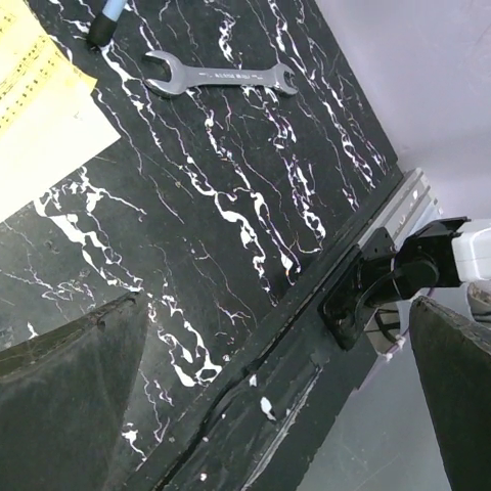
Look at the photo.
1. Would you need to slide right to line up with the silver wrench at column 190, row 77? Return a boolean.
false
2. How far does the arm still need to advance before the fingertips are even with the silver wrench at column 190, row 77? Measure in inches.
Looks like 13.8 inches.
